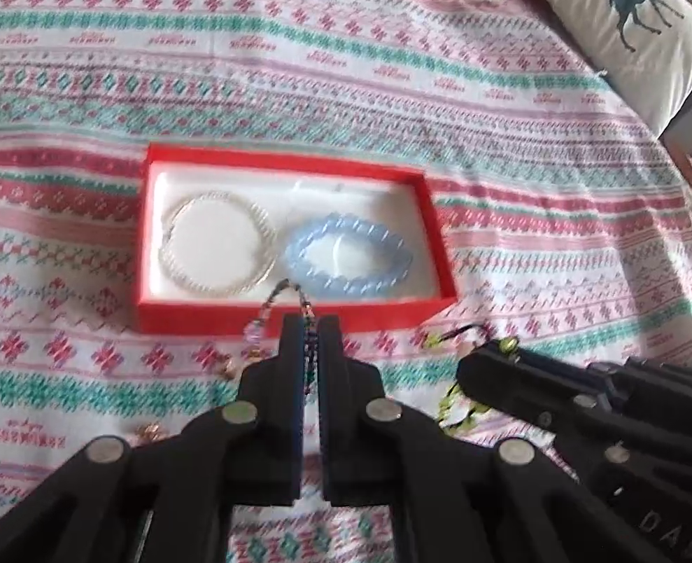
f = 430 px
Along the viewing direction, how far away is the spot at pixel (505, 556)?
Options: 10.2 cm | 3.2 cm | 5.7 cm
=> 5.7 cm
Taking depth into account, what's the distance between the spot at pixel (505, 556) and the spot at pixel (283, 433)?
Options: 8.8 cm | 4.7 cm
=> 4.7 cm
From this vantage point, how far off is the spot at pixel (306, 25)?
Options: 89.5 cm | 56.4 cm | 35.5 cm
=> 35.5 cm
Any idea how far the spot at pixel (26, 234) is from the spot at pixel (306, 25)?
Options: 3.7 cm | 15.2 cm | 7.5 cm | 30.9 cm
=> 30.9 cm
